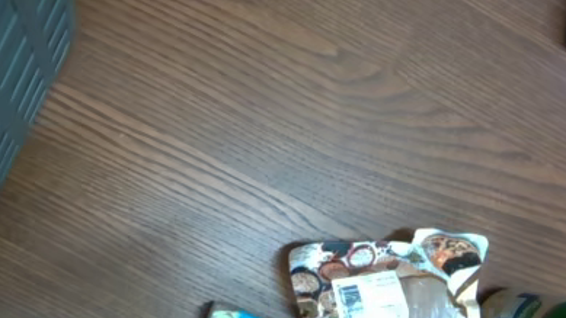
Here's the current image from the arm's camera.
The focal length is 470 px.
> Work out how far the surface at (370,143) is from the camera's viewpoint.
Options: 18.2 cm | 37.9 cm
37.9 cm
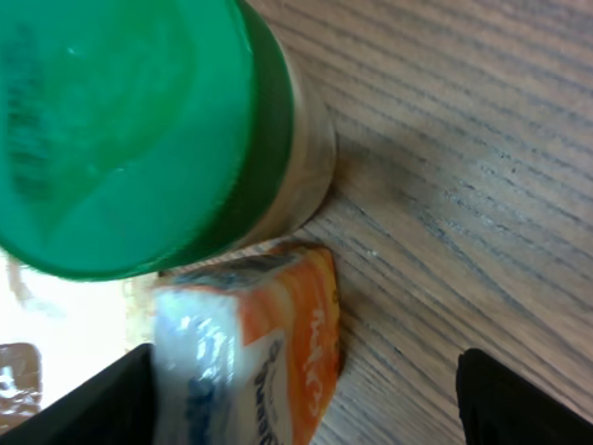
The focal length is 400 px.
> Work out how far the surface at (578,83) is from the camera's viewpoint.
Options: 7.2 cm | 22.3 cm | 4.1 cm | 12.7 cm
12.7 cm
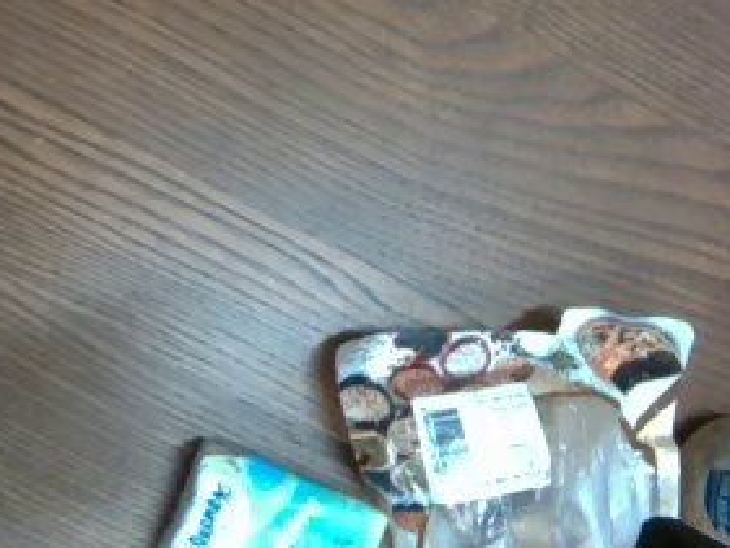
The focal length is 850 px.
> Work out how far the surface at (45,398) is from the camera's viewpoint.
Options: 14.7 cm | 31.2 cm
31.2 cm
